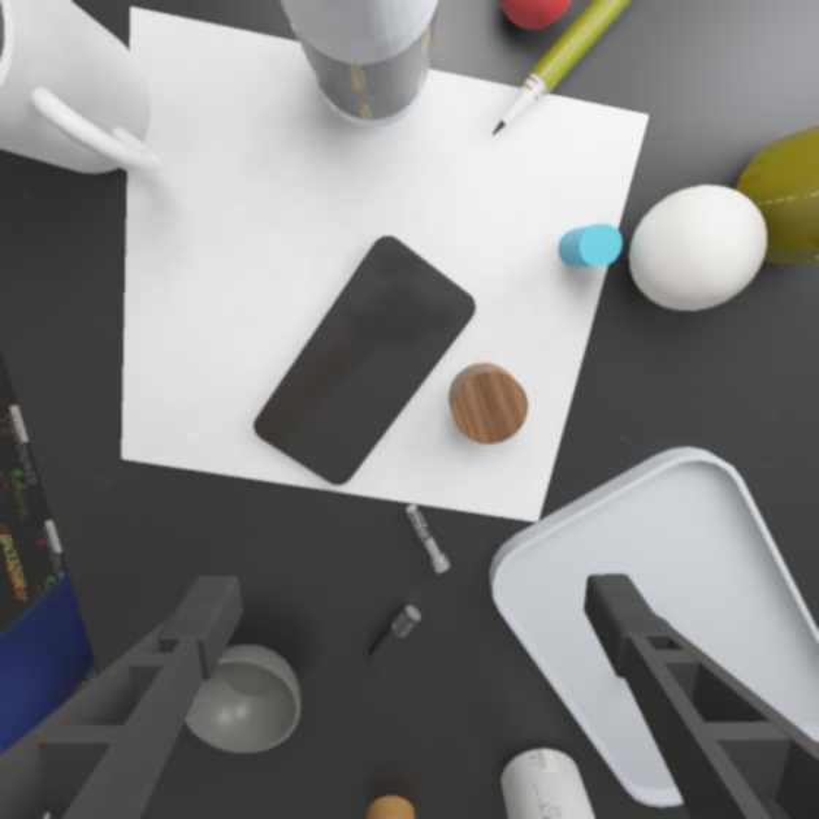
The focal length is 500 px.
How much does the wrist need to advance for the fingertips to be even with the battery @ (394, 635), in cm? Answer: approx. 22.6 cm
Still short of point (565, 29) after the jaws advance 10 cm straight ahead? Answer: yes
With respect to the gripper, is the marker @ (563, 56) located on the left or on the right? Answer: right
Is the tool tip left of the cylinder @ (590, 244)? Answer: yes
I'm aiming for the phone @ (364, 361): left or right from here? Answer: left
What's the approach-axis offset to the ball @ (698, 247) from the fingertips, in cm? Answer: approx. 18.1 cm
